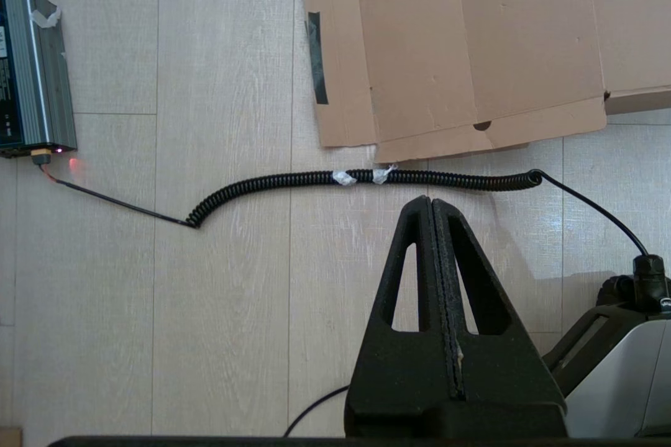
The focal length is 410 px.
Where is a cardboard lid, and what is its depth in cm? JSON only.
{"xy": [448, 84], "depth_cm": 56.6}
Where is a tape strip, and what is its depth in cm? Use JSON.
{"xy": [343, 179], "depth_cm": 58.9}
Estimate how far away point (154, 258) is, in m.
0.607
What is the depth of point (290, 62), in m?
0.606
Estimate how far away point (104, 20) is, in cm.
60.1
